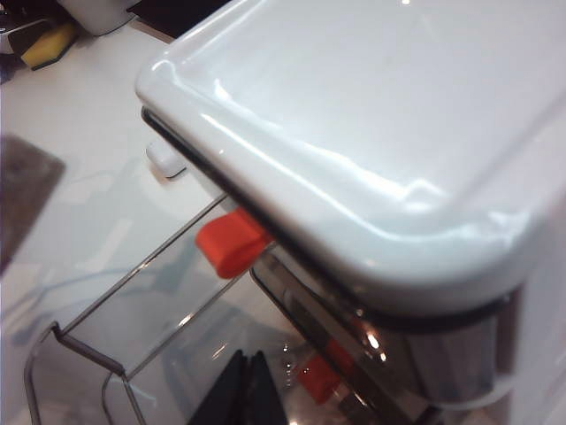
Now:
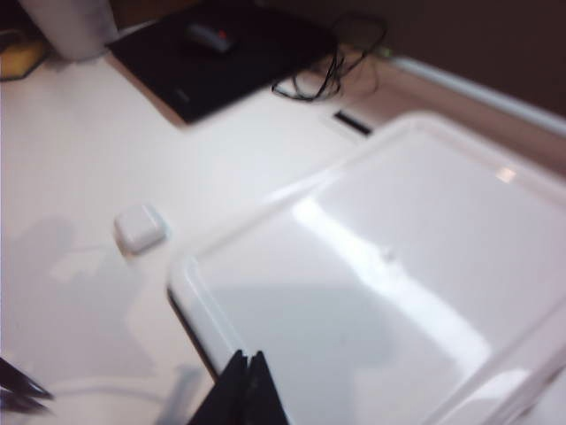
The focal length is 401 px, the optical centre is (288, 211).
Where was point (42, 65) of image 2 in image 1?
[74, 45]
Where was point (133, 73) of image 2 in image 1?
[155, 25]
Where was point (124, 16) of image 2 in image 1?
out of view
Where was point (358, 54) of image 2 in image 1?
out of view
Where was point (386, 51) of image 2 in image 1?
out of view
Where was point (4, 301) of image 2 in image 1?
[49, 246]
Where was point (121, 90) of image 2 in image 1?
[146, 45]
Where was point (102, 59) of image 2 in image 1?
[127, 26]
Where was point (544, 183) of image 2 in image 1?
out of view
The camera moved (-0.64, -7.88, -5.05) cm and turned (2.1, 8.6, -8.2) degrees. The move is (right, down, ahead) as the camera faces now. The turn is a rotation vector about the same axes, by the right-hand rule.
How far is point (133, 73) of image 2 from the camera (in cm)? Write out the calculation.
Same point in image 1: (155, 25)
Lens distortion: small
Corrected for the turn = (155, 25) rotated by (-2.1, -8.6, 8.2) degrees = (116, 10)
Parallax in y = 10 - 73 = -63 px
Pixels from centre = 10 - 211 = -201 px
Depth = (focal length * move down - pixels from centre * move ahead) / parallax = (401 * (-7.88) - (-201) * (-5.05)) / (-63) = (-3159.88 - 1015.05) / (-63) = -4174.93 / (-63) = 66.3 cm
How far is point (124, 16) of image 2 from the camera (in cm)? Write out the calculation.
Same point in image 1: out of view, so can't triangulate
Depth ≈ 82.2 cm
